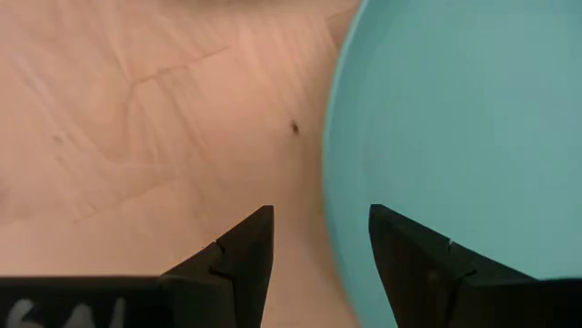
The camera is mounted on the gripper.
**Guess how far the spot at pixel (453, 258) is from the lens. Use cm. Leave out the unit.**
6.5

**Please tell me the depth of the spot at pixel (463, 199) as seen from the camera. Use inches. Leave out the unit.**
6.1

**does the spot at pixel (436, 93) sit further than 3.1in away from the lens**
yes

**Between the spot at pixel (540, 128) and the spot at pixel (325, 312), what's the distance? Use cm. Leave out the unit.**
15.4

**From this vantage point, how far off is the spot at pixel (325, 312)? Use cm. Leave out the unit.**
15.4

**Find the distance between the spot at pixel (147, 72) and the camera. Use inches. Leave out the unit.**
5.1

